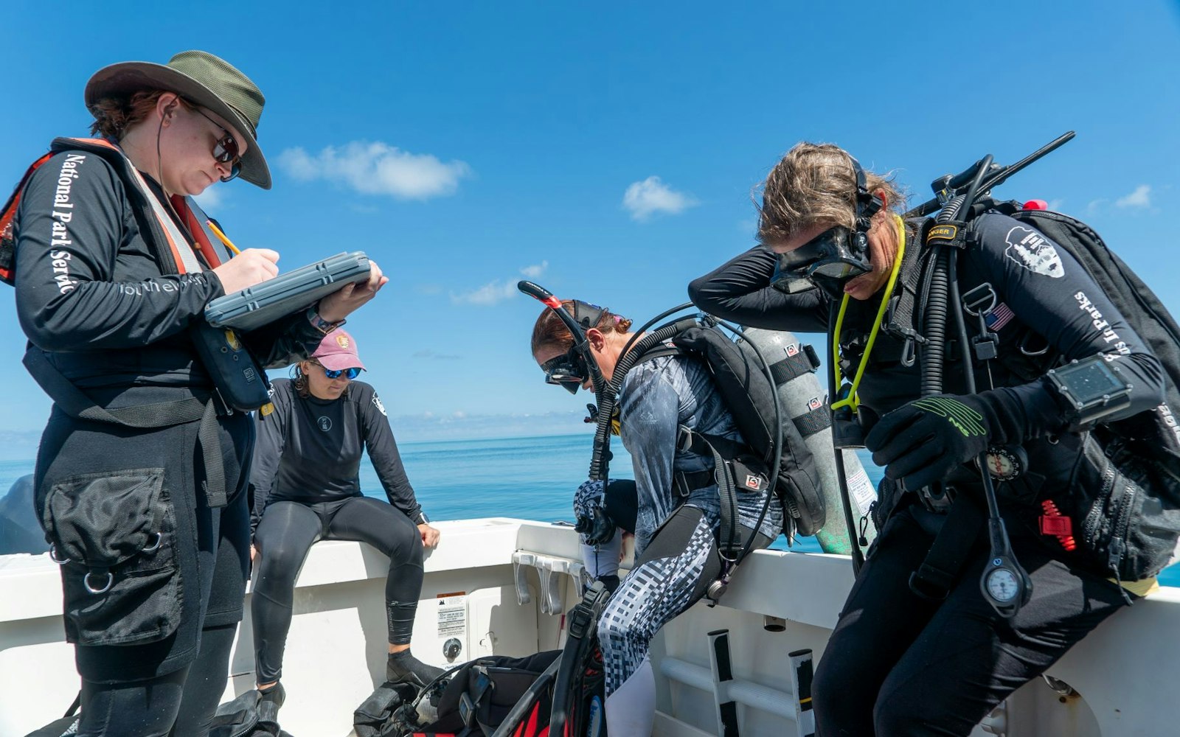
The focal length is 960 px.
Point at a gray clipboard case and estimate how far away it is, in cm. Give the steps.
Position in the image: (286, 292)
Edge pixels: (208, 322), (369, 262)
Size in the image = sqrt((369 - 208)^2 + (322 - 262)^2) = 172 px
True size: about 27.8 cm
Distance = focal length * true size / size in the image = 960 * 27.8 / 172 = 155.2 cm
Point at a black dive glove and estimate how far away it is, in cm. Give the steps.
Position in the image: (931, 438)
Edge pixels: (873, 460), (994, 413)
Size in the image = sqrt((994 - 873)^2 + (460 - 413)^2) = 130 px
True size: about 18.7 cm
Distance = focal length * true size / size in the image = 960 * 18.7 / 130 = 138.1 cm
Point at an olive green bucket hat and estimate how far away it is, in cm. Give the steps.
Position in the image: (200, 91)
Edge pixels: (103, 68), (257, 121)
Size in the image = sqrt((257 - 103)^2 + (121 - 68)^2) = 163 px
True size: about 28.4 cm
Distance = focal length * true size / size in the image = 960 * 28.4 / 163 = 167.3 cm
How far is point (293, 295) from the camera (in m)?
1.555
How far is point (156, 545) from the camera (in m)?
1.411
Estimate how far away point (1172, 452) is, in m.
1.395
